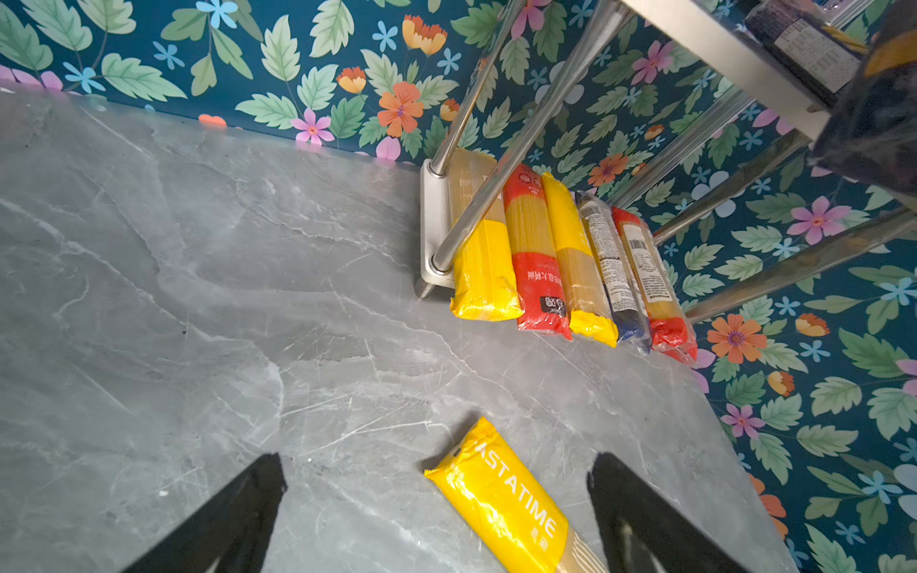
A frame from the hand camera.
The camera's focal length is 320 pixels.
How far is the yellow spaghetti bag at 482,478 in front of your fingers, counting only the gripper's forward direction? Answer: 15.0 cm
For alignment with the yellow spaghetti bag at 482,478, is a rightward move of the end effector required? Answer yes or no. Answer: yes
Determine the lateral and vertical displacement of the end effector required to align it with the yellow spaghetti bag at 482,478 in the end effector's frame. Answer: right: 4.0 cm; down: 22.6 cm
